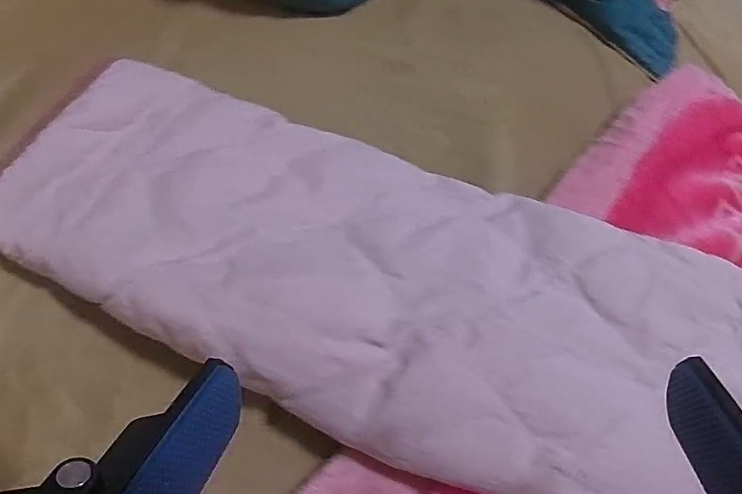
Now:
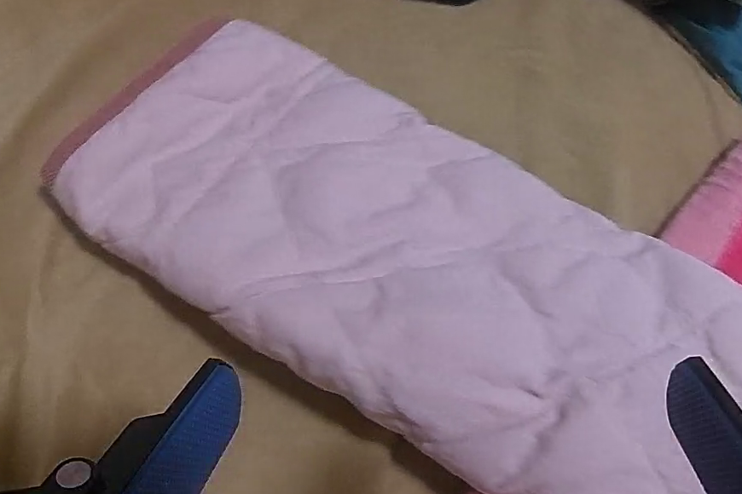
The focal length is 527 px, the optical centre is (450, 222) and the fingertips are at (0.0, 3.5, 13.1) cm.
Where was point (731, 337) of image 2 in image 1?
[607, 279]
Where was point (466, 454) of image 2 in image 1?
[320, 406]
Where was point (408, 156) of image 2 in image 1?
[267, 152]
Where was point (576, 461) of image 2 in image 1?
[424, 405]
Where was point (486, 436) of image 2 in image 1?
[335, 387]
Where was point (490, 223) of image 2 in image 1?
[343, 200]
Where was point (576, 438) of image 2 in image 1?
[422, 382]
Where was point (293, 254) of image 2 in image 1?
[162, 245]
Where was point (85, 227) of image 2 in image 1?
[2, 248]
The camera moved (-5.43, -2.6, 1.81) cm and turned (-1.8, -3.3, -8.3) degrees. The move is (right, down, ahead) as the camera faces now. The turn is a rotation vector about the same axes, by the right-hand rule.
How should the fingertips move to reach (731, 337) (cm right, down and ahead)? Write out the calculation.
Same point in image 1: (607, 279)
Lens distortion: too large to triangulate
Depth ≈ 24.0 cm
Right of the camera ≈ 14.5 cm
Down from the camera ≈ 6.0 cm
Offset = (right, down, depth) - fingertips = (14.5, 6.0, 24.0) - (0.0, 3.5, 13.1) = (14.5, 2.5, 10.9) cm
Between the fingers? no
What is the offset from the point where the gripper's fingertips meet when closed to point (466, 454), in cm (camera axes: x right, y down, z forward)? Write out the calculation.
Same point in image 1: (320, 406)
Lens distortion: too large to triangulate
Depth ≈ 17.8 cm
Right of the camera ≈ 0.6 cm
Down from the camera ≈ 8.4 cm
Offset = (right, down, depth) - fingertips = (0.6, 8.4, 17.8) - (0.0, 3.5, 13.1) = (0.6, 4.9, 4.7) cm
Between the fingers? no
